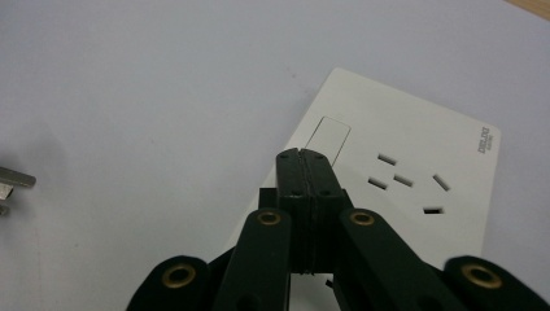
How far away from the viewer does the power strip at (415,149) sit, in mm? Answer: 123 mm
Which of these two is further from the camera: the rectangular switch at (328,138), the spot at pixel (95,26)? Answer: the spot at pixel (95,26)
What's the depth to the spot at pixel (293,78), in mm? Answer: 176 mm
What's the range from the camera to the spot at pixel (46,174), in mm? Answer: 142 mm
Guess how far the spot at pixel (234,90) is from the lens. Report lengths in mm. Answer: 171 mm
